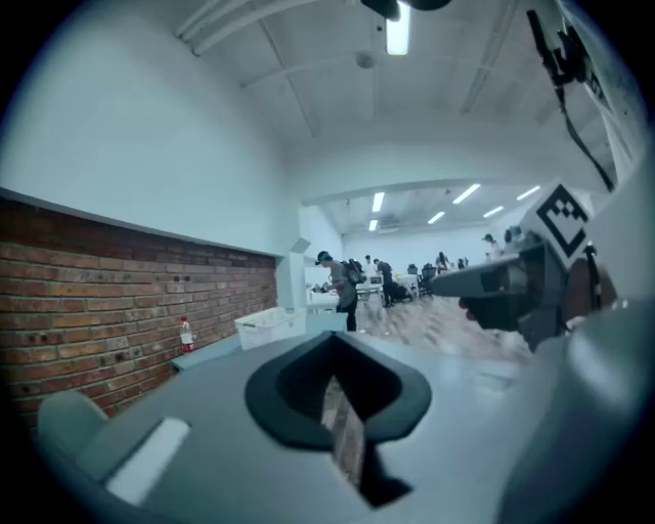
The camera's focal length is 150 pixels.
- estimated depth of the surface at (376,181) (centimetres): 165
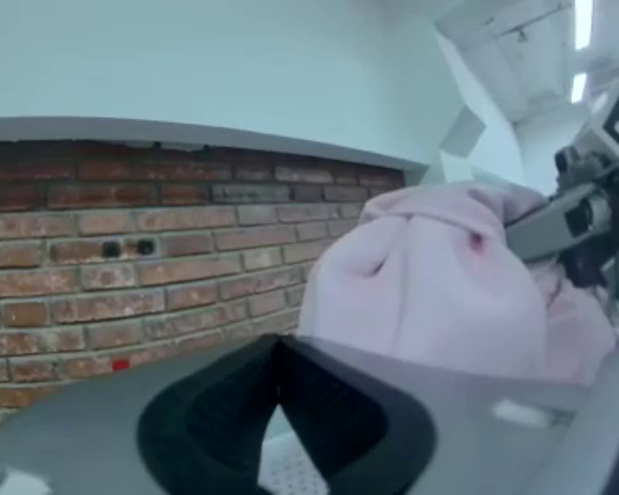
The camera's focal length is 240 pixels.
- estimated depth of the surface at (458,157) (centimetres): 112
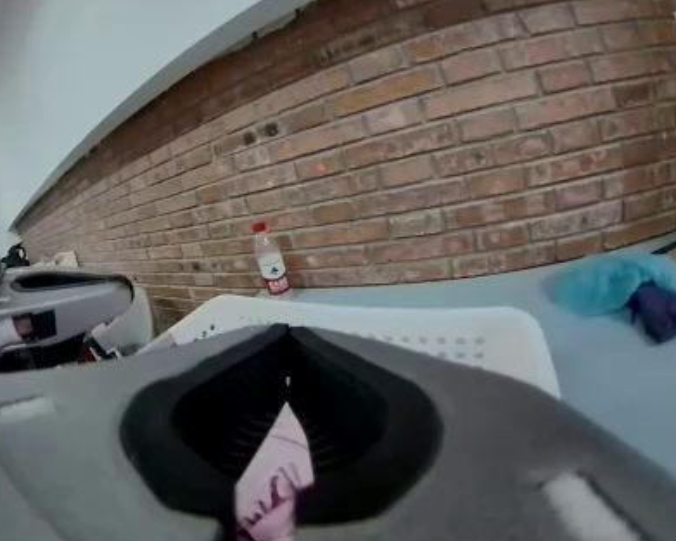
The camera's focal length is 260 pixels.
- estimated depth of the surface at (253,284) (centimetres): 82
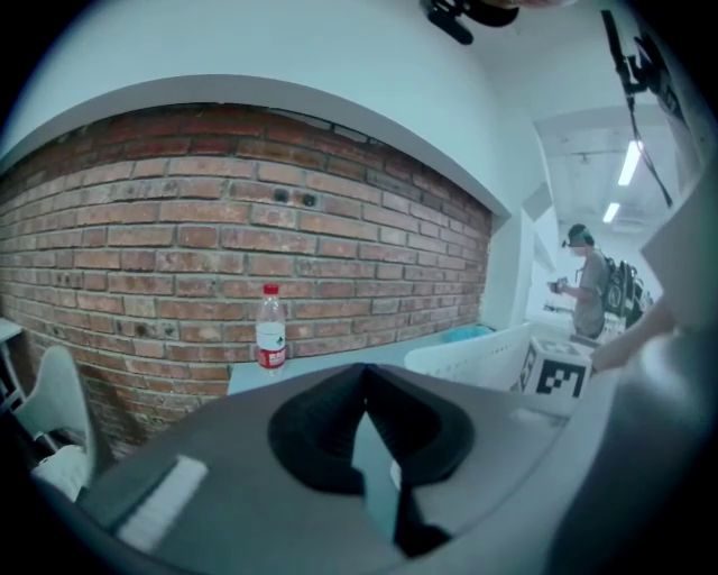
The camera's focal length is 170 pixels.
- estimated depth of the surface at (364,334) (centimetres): 55
